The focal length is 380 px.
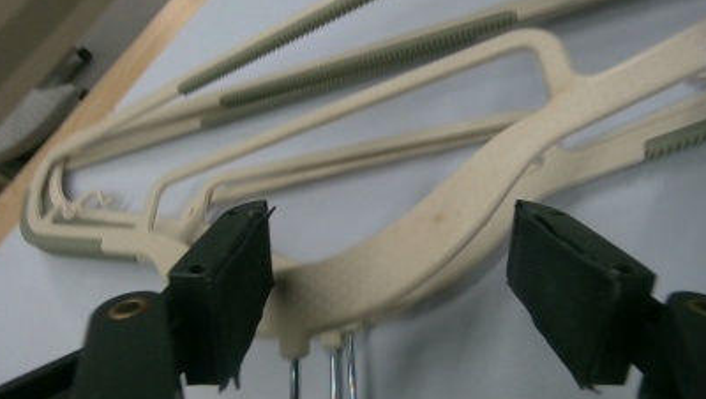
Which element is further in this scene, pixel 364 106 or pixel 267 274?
pixel 364 106

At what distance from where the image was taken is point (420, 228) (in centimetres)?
7.7

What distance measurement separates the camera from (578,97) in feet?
0.294

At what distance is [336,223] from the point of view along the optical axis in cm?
15.9

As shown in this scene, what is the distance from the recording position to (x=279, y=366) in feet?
0.460

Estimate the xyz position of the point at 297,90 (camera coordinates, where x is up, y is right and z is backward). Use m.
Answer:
(0.056, -0.029, -0.196)

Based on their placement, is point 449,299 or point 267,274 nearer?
point 267,274

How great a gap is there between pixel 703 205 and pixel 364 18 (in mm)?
171

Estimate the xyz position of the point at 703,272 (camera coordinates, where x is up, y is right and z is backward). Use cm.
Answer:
(-2.1, 10.0, -10.8)

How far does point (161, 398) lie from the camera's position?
0.153 ft

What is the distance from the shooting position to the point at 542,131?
0.081m

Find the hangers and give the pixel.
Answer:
(419, 249)

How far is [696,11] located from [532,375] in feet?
0.482

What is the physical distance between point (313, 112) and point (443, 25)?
0.072 meters

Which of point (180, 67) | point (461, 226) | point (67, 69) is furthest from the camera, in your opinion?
point (67, 69)

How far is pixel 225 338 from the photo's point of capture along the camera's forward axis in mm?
69

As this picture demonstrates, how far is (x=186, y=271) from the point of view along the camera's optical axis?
67 mm

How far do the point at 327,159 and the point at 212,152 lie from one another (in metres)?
0.071
